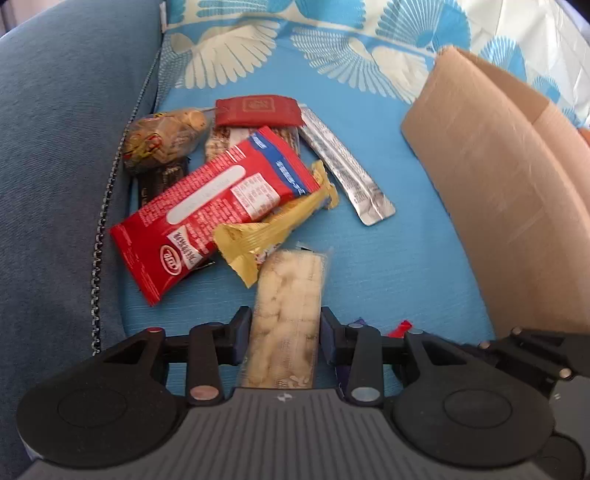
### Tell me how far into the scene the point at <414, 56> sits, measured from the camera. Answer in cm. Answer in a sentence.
The point at <414, 56> sits 38.4 cm from the camera.

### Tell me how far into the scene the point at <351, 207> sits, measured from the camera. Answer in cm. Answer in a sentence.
The point at <351, 207> sits 22.5 cm from the camera.

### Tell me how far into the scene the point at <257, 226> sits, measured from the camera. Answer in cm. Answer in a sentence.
The point at <257, 226> sits 16.0 cm from the camera.

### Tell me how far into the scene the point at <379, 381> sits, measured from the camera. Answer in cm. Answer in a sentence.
The point at <379, 381> sits 6.5 cm from the camera.

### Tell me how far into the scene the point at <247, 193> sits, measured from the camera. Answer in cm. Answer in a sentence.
The point at <247, 193> sits 16.7 cm from the camera.

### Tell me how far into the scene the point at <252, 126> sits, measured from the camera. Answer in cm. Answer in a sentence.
The point at <252, 126> sits 21.6 cm from the camera.

